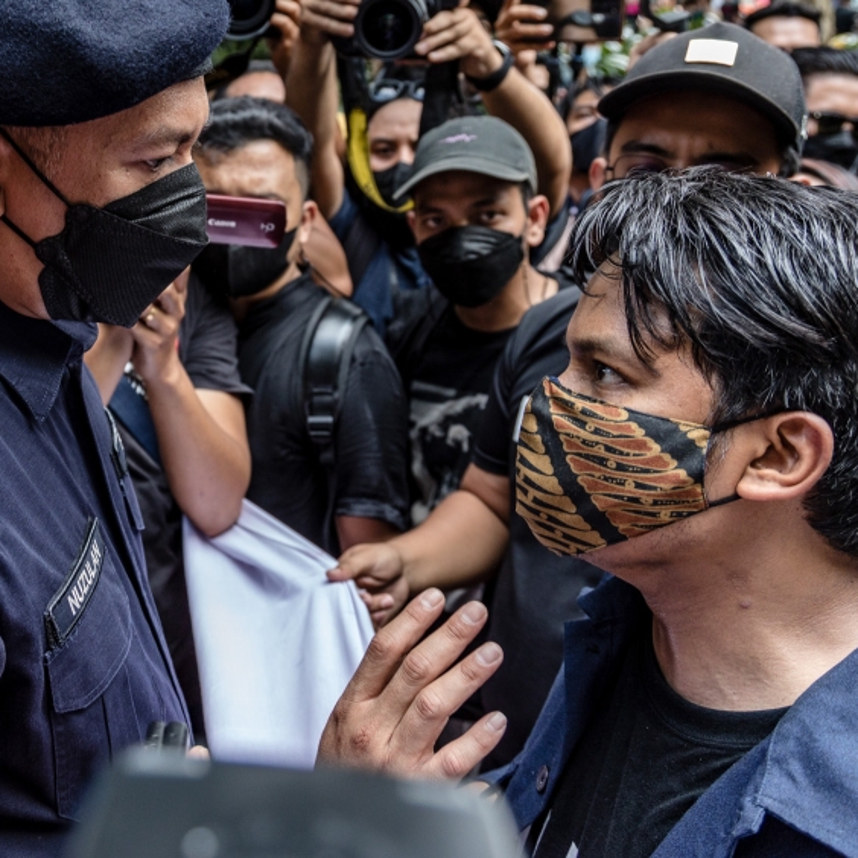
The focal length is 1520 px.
<question>Which is closer to where the photo was taken from, the black baseball cap at (720, 75) or the black face mask at (119, 248)?</question>
<answer>the black face mask</answer>
<question>Work out how far the tiger-striped face mask at (604, 470) is from the camera's viewpoint.</question>
<answer>100.8 cm</answer>
<question>Roughly how far is the tiger-striped face mask at (604, 470) from the black baseball cap at (720, 75) in the actual scene?</question>
<answer>53.0 cm</answer>
